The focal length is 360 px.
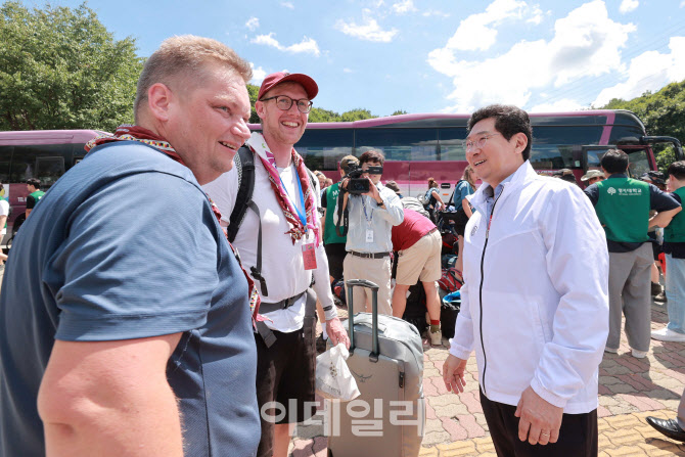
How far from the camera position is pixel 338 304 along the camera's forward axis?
17.8 feet

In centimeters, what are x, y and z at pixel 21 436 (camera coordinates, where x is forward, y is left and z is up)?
(72, 64, -42)

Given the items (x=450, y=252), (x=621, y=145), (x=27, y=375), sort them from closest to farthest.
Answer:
(x=27, y=375)
(x=450, y=252)
(x=621, y=145)

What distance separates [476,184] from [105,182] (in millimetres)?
5155

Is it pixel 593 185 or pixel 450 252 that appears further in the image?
pixel 450 252

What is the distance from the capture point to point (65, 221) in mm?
586

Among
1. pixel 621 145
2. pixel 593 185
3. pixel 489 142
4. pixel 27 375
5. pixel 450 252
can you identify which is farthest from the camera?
pixel 621 145

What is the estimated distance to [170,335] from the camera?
56 cm

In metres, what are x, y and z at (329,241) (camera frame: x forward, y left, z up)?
(4.50, 0.16, -0.17)

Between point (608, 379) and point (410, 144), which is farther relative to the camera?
point (410, 144)

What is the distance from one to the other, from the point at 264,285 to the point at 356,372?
94 centimetres

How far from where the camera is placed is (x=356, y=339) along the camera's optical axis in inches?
88.6

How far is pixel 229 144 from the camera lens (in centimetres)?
93

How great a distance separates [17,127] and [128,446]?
2238 cm

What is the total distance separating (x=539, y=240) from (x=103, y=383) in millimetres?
1402

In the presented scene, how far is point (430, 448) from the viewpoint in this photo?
8.41ft

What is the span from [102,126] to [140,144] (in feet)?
63.4

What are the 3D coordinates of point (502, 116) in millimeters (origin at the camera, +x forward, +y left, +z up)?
(1615, -724, 509)

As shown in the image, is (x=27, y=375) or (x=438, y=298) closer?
(x=27, y=375)

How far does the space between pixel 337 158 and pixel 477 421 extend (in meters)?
9.49

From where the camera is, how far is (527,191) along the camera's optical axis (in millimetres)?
1448

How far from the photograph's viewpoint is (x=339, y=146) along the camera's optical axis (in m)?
11.4

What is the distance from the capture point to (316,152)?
11.5 metres
